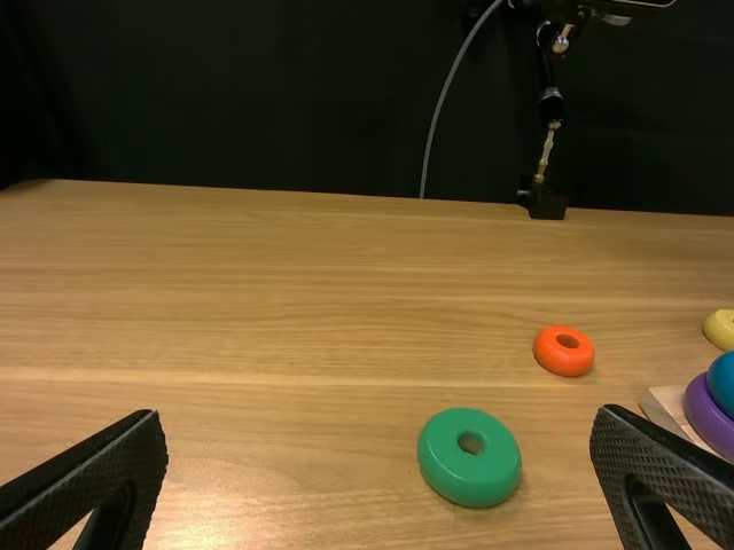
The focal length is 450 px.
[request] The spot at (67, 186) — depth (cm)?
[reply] 56.4 cm.
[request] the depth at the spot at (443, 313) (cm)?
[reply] 38.7 cm.
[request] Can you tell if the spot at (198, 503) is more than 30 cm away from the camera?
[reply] No.
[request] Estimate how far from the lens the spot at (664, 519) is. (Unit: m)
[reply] 0.064 m.
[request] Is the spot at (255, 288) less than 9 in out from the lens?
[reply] No.
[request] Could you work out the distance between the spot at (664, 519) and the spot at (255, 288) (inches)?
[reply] 14.4 in.
